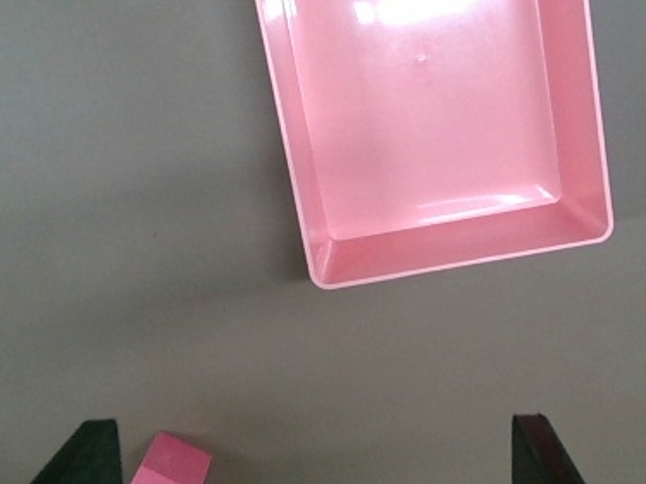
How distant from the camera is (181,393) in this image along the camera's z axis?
26.83 inches

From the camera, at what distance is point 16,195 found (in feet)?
2.075

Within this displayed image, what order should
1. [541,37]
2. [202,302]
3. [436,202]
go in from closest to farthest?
1. [541,37]
2. [436,202]
3. [202,302]

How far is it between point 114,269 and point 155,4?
25.0cm

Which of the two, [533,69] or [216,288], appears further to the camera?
[216,288]

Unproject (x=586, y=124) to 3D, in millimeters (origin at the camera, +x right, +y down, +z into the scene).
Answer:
(209, -93, 512)

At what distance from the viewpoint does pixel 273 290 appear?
0.646 m

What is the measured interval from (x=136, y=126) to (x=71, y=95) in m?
0.064

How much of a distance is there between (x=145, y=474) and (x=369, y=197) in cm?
32.7

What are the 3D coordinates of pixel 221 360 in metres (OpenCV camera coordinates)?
(-0.098, 0.114, 0.669)

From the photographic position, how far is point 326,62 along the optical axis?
0.583m

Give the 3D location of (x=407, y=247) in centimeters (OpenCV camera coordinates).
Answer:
(7.4, 0.4, 57.9)

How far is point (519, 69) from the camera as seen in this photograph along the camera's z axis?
0.573 meters

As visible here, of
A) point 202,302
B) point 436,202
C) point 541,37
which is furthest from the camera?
point 202,302

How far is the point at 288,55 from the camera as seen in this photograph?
55.7 cm

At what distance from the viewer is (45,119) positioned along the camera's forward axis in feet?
2.005

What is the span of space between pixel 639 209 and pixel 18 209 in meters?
0.580

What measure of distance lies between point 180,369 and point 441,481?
28.8 centimetres

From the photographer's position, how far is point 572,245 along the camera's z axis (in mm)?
518

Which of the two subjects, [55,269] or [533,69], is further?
[55,269]

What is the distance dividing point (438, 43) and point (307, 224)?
19.9 centimetres

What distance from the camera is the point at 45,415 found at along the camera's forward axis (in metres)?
0.696

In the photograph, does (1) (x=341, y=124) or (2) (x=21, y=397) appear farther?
(2) (x=21, y=397)
